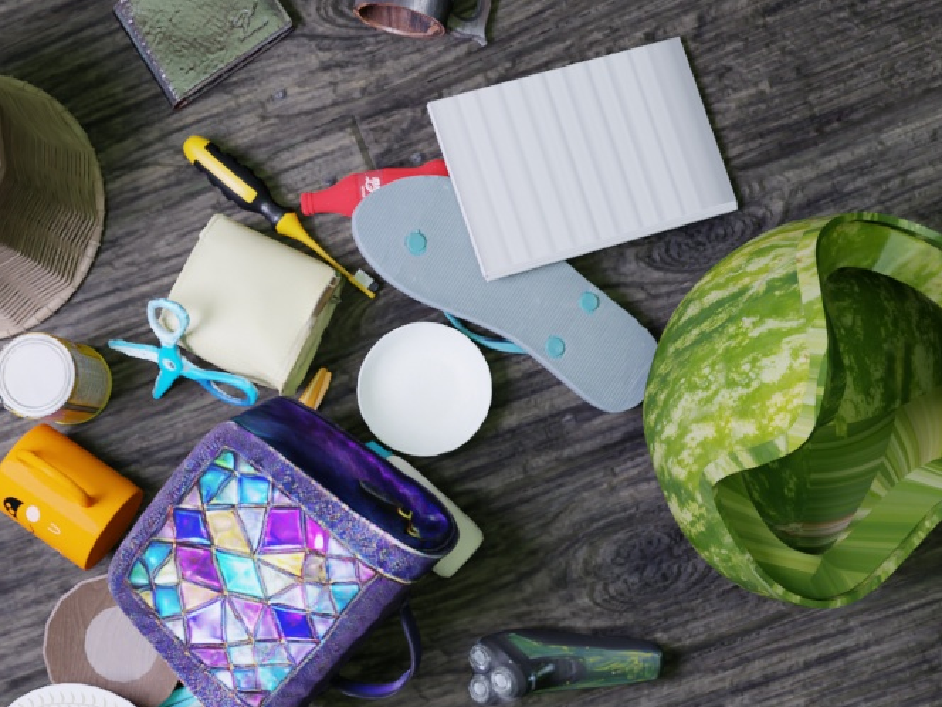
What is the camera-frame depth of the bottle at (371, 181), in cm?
102.9
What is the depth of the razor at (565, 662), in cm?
98.6
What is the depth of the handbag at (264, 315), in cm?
102.1
